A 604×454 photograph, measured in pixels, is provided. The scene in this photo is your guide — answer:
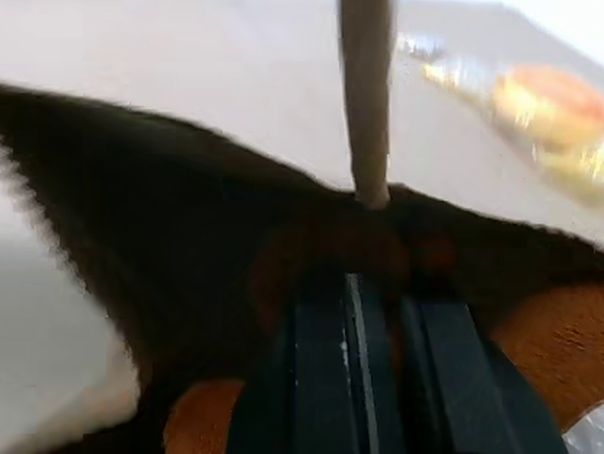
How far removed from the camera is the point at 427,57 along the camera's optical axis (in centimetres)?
53.1

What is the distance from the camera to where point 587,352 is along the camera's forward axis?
0.103 metres

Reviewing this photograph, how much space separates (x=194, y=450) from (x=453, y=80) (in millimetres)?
442

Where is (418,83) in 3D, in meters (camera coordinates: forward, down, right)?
(0.486, -0.122, 0.099)

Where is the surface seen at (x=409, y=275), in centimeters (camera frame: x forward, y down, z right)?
(9.8, 0.8, 1.8)

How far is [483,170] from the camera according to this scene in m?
0.394

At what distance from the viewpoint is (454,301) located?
7.8 centimetres

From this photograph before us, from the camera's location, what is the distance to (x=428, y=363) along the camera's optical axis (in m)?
0.069

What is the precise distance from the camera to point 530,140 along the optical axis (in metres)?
0.416

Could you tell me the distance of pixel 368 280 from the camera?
84 millimetres

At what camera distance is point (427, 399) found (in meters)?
0.065

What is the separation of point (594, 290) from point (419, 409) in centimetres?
6.1

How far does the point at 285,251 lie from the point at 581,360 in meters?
0.057

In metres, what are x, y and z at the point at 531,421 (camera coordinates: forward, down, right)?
(0.064, 0.022, 0.026)

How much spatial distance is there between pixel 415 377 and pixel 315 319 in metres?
0.015

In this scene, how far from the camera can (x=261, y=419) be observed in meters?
0.066

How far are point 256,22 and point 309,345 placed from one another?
1.676ft
